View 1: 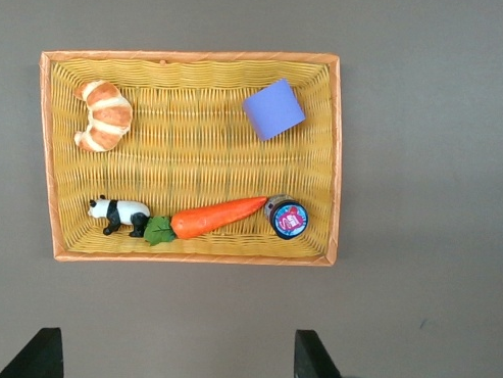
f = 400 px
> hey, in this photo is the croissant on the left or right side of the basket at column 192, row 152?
left
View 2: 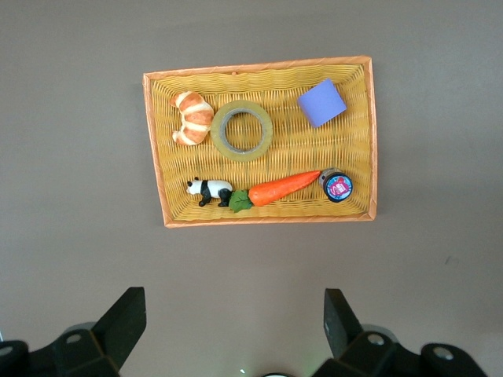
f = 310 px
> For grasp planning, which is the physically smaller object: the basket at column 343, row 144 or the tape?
the tape
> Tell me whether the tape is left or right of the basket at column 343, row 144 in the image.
left
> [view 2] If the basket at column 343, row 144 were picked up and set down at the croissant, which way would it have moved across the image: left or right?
left
